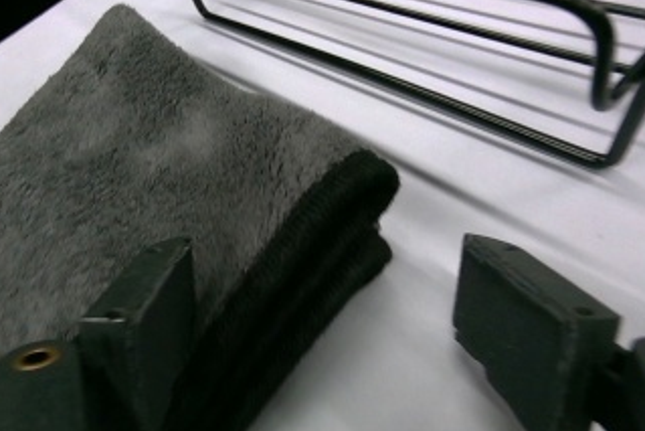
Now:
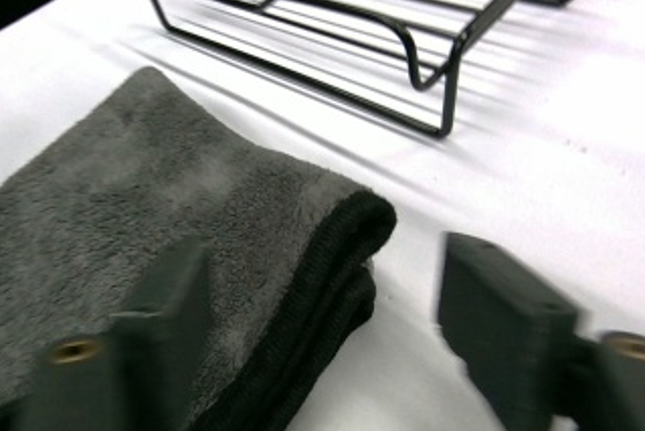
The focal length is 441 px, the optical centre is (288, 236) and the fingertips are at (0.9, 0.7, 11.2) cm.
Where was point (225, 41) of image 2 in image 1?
[279, 30]
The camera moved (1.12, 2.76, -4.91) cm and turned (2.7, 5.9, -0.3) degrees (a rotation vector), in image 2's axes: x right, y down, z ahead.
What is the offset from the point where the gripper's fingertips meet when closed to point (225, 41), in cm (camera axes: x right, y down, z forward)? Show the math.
Match in image 1: (279, 30)
Lens distortion: small
Corrected for the turn = (279, 30) rotated by (-2.7, -5.9, 0.3) degrees = (235, 53)
Shift in y = 53 - 41 = 12 px
Pixels from centre = 53 - 236 = -183 px
Depth = (focal length · move down - pixels from centre · move ahead) / shift = (441 · 2.76 - (-183) · (-4.91)) / 12 = (1217.16 - 898.53) / 12 = 318.63 / 12 = 26.6 cm
Right of the camera = (x - centre x) · depth / focal length = (225 - 288) · 26.6 / 441 = -3.8 cm
Down from the camera = (y - centre y) · depth / focal length = (41 - 236) · 26.6 / 441 = -11.8 cm
Offset = (right, down, depth) - fingertips = (-3.8, -11.8, 26.6) - (0.9, 0.7, 11.2) = (-4.7, -12.5, 15.4) cm
Between the fingers? no
